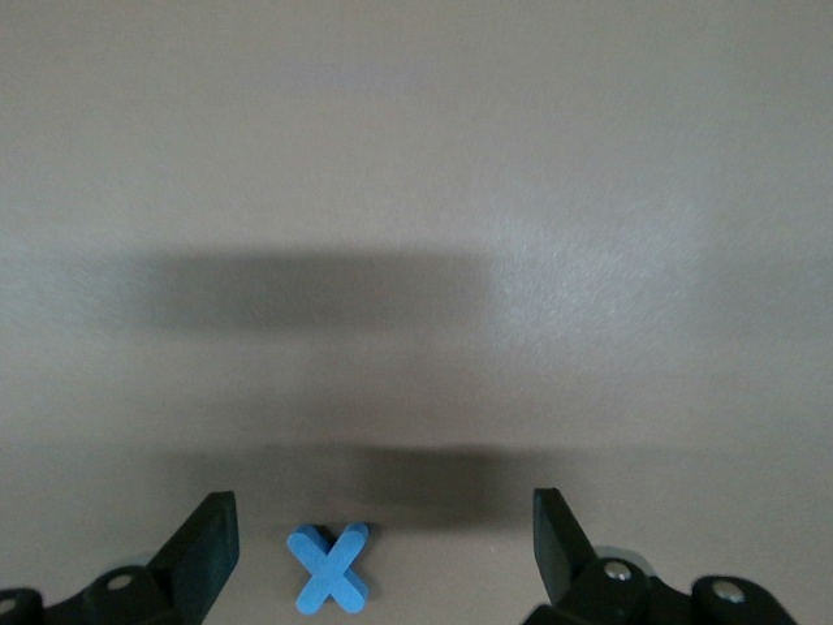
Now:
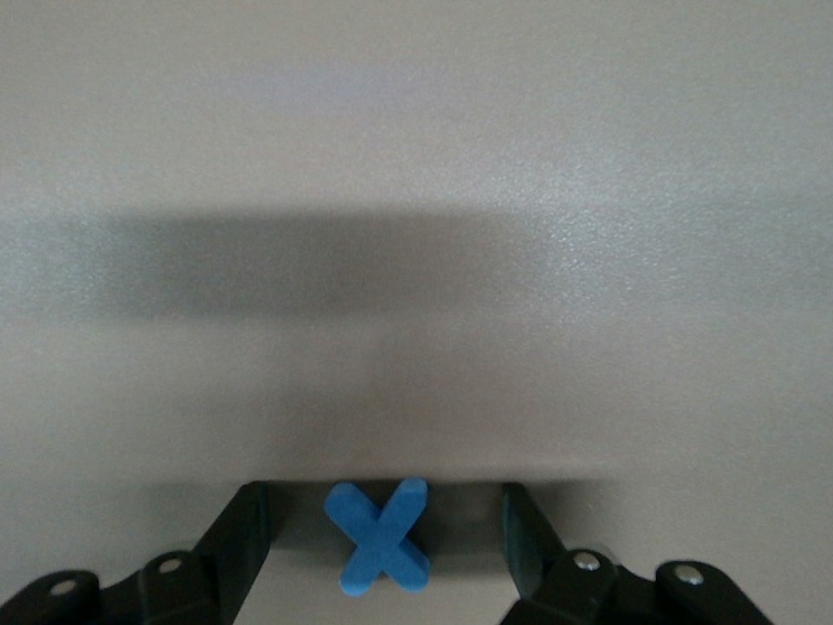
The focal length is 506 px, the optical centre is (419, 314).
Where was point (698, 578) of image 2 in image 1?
on the gripper
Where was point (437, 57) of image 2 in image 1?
[381, 223]
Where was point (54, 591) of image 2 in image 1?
on the gripper
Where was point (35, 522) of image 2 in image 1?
[67, 547]
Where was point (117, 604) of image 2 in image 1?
on the gripper
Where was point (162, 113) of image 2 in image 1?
[185, 252]
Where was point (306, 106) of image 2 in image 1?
[288, 251]
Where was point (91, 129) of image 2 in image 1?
[135, 261]
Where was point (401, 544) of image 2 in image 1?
[345, 574]
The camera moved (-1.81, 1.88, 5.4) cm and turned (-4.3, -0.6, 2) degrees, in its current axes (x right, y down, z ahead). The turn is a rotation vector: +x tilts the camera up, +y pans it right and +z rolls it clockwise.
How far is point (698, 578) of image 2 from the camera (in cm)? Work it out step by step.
In image 1: it moves with the camera, so can't triangulate
Estimated depth ≈ 9.8 cm
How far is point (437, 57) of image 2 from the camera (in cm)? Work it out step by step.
In image 1: (381, 223)
Lens distortion: small
With the camera's turn undone = (381, 223) rotated by (4.3, 0.6, -2) degrees = (382, 185)
Parallax in y = 185 − 57 = 128 px
Pixels from centre = 185 − 314 = -129 px
Depth = (focal length × move down − pixels from centre × move ahead) ÷ parallax = (506 × 1.88 − (-129) × 5.4) ÷ 128 = (951.28 − (-696.6)) ÷ 128 = 1647.88 ÷ 128 = 12.9 cm
